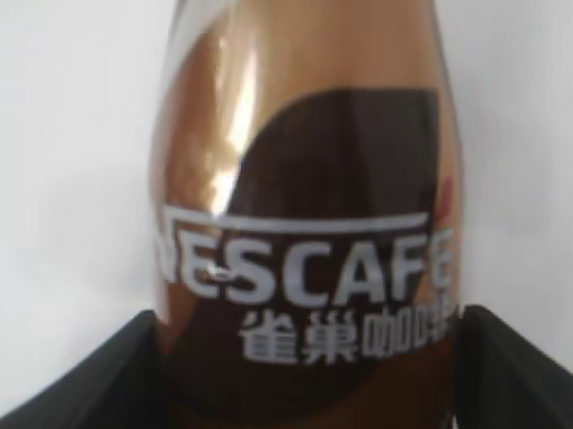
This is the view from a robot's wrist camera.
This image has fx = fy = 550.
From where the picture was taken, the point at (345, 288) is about 81 millimeters away.
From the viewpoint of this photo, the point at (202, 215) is 83 millimeters away.
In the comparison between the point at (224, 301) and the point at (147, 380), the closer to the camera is the point at (224, 301).
